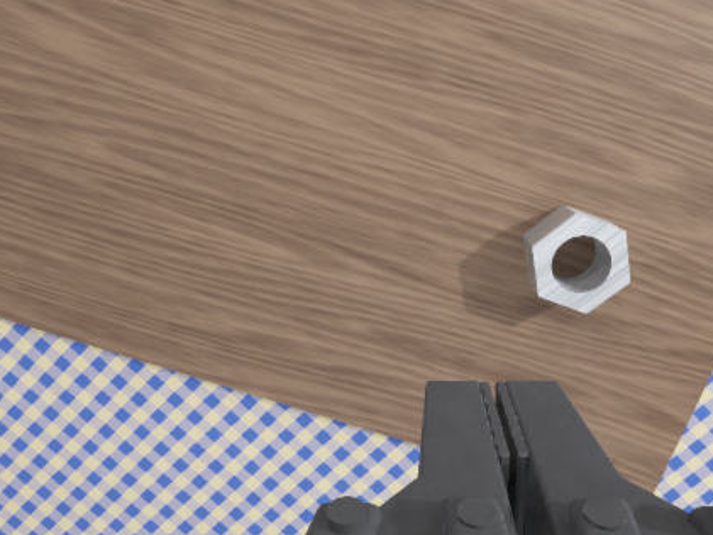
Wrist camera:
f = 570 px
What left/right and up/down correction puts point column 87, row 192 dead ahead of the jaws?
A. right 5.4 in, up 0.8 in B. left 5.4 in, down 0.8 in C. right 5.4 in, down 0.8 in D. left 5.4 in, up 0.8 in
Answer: D.
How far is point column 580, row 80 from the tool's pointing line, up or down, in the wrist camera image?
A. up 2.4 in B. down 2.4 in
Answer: A.
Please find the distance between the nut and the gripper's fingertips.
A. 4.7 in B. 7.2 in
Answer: A.
